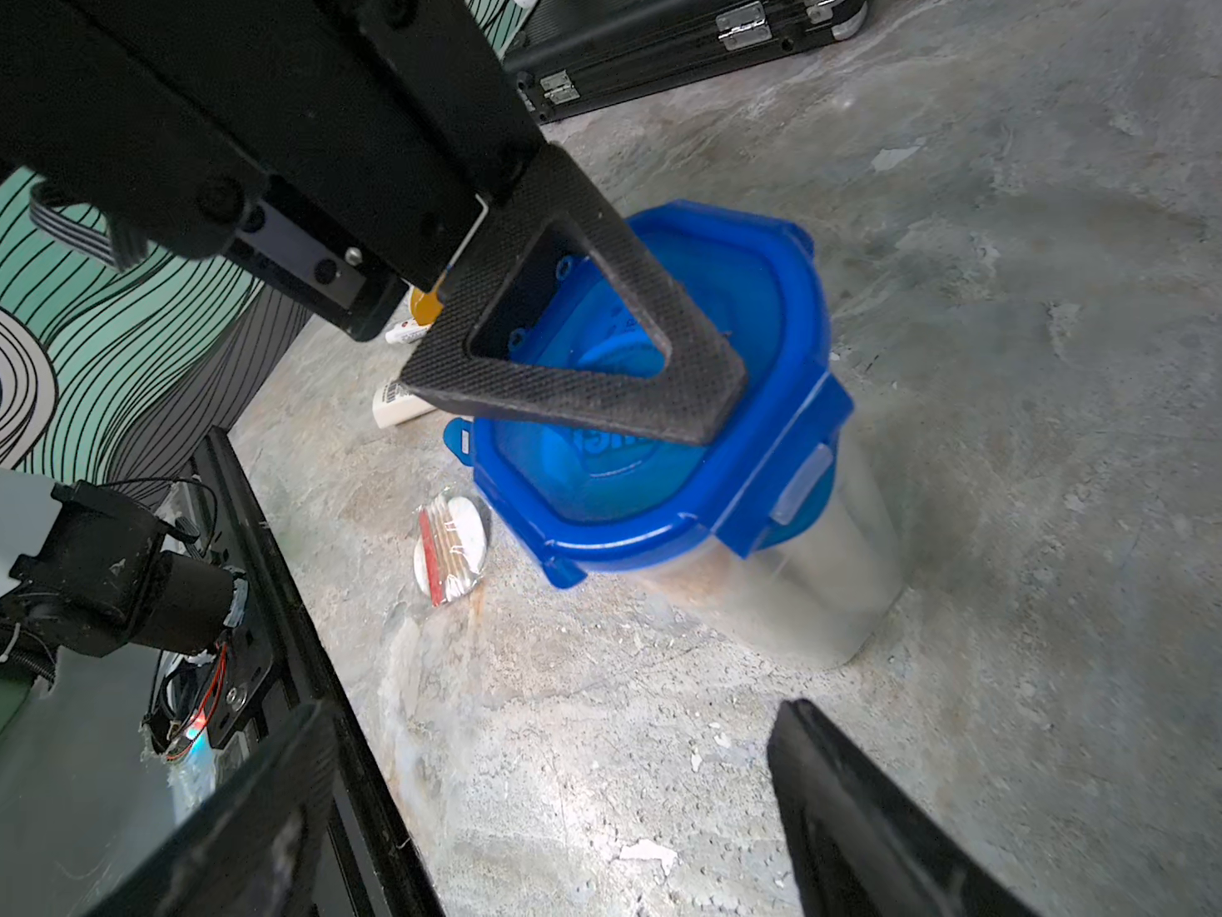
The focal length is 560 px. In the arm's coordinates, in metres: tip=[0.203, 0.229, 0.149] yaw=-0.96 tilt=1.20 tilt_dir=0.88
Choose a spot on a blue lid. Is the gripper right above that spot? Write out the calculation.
Blue lid: at (643, 436)
Going straight down, the gripper lands at: (784, 808)
Offset right in the image ~ 0.027 m (measured in the arm's xy plane; from this camera angle, the point appears left of the landing spot)
Offset up in the image ~ 0.041 m
Image right, in the arm's axes = (cos(yaw), sin(yaw)) = (cos(-0.96), sin(-0.96)) = (0.574, -0.819)
Image up, in the arm's axes = (-sin(yaw), cos(yaw)) = (0.819, 0.574)
Move = offset right * image right + offset up * image up = 0.027 * (0.574, -0.819) + 0.041 * (0.819, 0.574) = (0.049, 0.001) m
New position = tip + move = (0.203, 0.229) + (0.049, 0.001) = (0.252, 0.230) m
Distance to move = sqrt(0.049**2 + 0.001**2) = 0.049 m
Lined up (within 0.02 m)? 0.049 >= 0.02, so no
